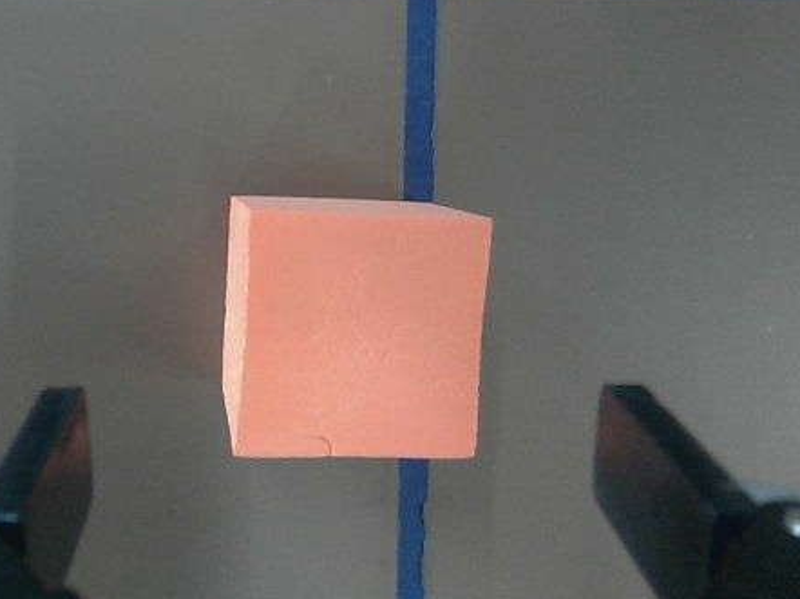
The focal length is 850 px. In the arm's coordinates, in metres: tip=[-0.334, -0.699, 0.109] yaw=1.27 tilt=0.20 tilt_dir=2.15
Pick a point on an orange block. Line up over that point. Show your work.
Orange block: pixel (355, 306)
Spot straight below the gripper: (306, 354)
Gap right in the picture: about 0.012 m
Gap up in the picture: about 0.012 m
Picture right, in the arm's axes = (cos(yaw), sin(yaw)) = (cos(1.27), sin(1.27)) = (0.296, 0.955)
Picture up, in the arm's axes = (-sin(yaw), cos(yaw)) = (-0.955, 0.296)
Move = gap right * picture right + gap up * picture up = 0.012 * (0.296, 0.955) + 0.012 * (-0.955, 0.296) = (-0.008, 0.015) m
Target = tip + move = (-0.334, -0.699) + (-0.008, 0.015) = (-0.342, -0.684) m
Distance to move = sqrt((-0.008)^2 + 0.015^2) = 0.017 m
Lined up already (within 0.02 m)? 0.017 < 0.02, so yes
